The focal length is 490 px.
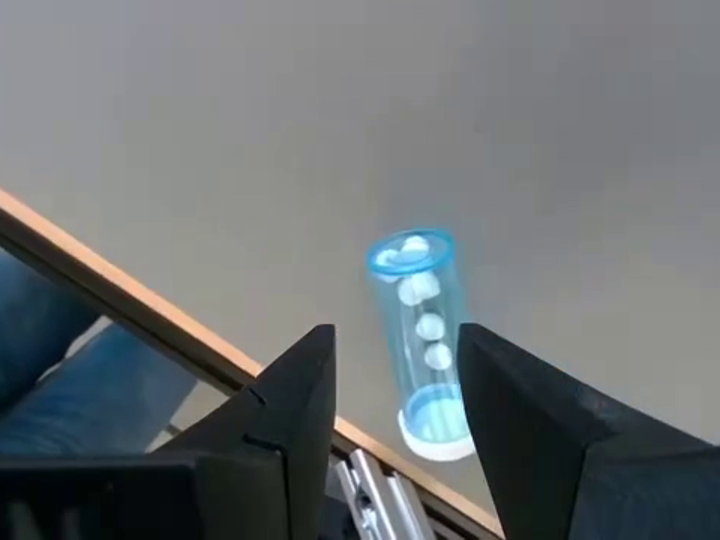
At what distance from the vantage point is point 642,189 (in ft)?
0.323

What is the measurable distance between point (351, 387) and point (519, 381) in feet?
0.292

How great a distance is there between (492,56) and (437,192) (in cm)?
3.1

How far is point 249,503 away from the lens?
0.047 metres

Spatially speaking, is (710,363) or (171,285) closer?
(710,363)

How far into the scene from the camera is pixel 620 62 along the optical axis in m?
0.088

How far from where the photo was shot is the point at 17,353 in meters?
0.507

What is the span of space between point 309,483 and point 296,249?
0.239ft

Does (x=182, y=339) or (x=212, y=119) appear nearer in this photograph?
(x=212, y=119)

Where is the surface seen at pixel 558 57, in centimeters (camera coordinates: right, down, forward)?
(3.7, -4.0, 9.1)

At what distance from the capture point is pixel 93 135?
13.9 cm

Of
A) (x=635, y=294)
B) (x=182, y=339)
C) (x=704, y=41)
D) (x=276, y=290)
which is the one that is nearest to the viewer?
(x=704, y=41)

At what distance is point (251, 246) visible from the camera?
141 millimetres

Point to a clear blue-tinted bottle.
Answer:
(420, 338)

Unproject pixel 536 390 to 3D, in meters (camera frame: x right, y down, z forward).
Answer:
(0.027, 0.018, 0.074)

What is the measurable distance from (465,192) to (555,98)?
0.088 feet

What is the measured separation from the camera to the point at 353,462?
177mm

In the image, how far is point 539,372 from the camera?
0.265 feet
